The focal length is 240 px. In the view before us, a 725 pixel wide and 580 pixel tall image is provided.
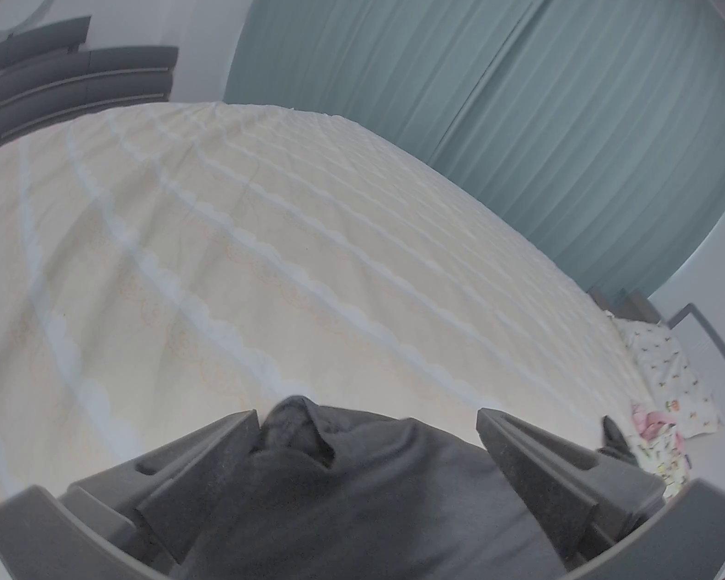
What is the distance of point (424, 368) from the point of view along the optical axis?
0.583 feet

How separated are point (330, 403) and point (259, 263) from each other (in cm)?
11.7

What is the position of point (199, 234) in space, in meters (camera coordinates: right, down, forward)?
(-0.132, -0.046, 0.169)

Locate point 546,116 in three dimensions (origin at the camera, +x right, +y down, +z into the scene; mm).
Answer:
(912, -876, 842)

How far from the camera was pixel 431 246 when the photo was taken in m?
0.342

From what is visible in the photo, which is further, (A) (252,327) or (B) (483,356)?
(B) (483,356)

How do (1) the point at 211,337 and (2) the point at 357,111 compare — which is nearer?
(1) the point at 211,337

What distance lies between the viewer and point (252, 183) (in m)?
0.254

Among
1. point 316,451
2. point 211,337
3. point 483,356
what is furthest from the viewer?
point 483,356

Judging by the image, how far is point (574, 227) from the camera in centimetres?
103.8

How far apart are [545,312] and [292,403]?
1.602 feet

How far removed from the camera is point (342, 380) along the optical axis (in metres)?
0.143

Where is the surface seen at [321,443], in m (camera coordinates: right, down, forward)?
(-0.021, 0.076, 0.105)

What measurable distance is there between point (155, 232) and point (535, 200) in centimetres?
150.1

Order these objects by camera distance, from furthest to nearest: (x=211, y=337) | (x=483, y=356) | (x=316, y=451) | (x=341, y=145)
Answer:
(x=341, y=145) → (x=483, y=356) → (x=211, y=337) → (x=316, y=451)

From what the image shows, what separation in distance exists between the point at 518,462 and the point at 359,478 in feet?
0.249

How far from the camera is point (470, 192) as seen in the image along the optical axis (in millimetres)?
1211

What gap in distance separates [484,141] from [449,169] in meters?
0.244

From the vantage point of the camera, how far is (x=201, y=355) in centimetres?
11.4

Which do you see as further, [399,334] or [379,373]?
[399,334]

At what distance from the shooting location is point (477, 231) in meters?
0.532

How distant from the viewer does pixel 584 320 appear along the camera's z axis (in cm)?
54.7

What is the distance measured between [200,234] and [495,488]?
0.287m
